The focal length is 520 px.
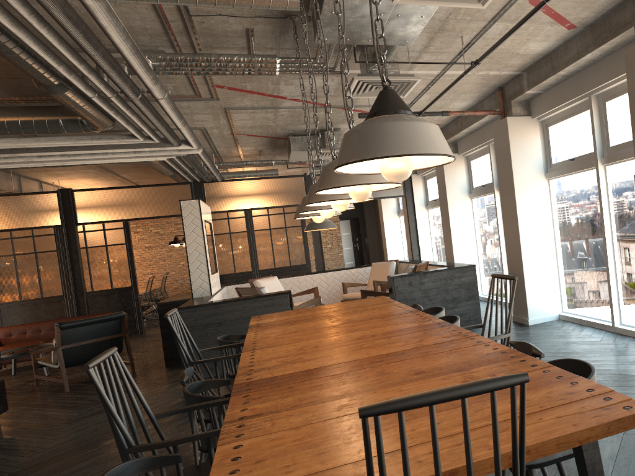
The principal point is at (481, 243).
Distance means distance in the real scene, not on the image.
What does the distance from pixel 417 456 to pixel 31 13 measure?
10.4 ft

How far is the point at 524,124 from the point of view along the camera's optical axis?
661cm

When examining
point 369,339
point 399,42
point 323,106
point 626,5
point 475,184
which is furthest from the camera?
point 475,184

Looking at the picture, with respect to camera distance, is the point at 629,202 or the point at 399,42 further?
the point at 629,202

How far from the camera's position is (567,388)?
168 centimetres

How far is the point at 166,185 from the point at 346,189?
8.60m

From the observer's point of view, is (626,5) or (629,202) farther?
(629,202)

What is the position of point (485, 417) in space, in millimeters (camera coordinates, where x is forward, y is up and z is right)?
(1506, -509, 14)

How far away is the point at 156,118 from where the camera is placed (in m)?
4.94

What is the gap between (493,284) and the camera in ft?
10.8

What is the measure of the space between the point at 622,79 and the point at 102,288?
1006cm

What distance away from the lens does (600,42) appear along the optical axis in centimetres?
480

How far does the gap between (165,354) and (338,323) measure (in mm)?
4456

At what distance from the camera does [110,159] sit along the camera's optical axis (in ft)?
21.3

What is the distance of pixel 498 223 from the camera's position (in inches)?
324

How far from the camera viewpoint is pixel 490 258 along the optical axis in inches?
352

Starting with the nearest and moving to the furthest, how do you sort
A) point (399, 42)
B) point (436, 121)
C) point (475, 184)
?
point (399, 42), point (436, 121), point (475, 184)

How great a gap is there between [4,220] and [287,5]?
843 centimetres

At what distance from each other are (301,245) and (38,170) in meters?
4.51

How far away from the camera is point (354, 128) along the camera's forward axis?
56.3 inches

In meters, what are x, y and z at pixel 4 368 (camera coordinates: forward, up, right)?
(7.82, -1.90, -7.22)

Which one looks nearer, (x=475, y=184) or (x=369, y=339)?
(x=369, y=339)

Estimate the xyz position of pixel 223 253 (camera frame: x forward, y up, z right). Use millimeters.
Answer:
(10546, -204, -5265)
